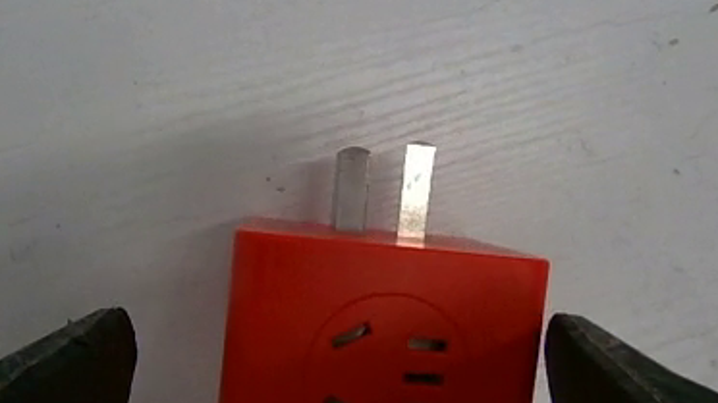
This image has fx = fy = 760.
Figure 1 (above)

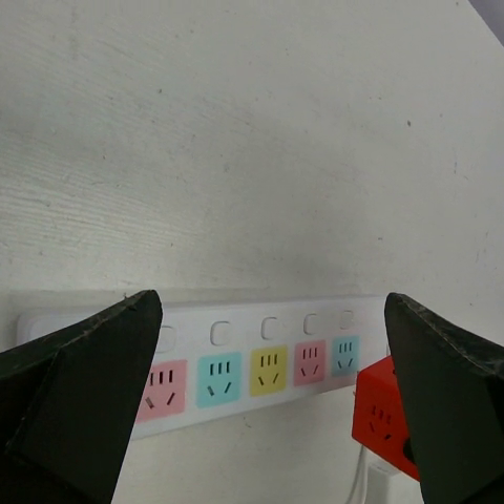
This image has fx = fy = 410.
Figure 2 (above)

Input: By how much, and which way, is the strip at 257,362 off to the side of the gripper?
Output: left by 0.016 m
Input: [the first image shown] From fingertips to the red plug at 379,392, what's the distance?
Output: 0.017 m
